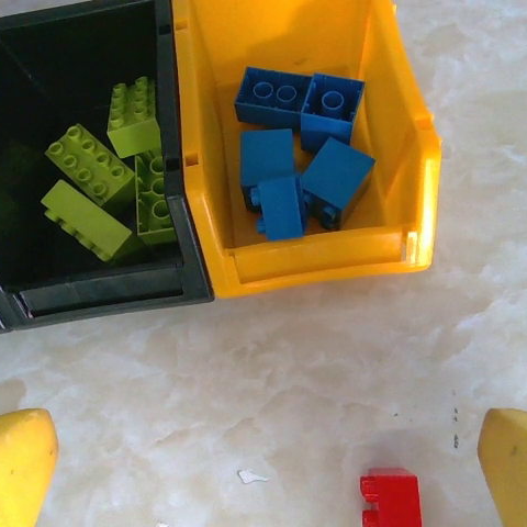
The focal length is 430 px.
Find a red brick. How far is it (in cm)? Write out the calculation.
Pixel: (390, 500)
Endpoints: (362, 497), (419, 497)
Size in the image = 419 - 362 = 57 px
True size ≈ 2.6 cm
Depth = focal length * true size / size in the image = 430 * 2.6 / 57 = 19.6 cm
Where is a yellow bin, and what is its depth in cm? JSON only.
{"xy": [310, 258], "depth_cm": 23.2}
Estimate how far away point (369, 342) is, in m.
0.253
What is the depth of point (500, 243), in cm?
26.4
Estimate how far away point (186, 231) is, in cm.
21.7
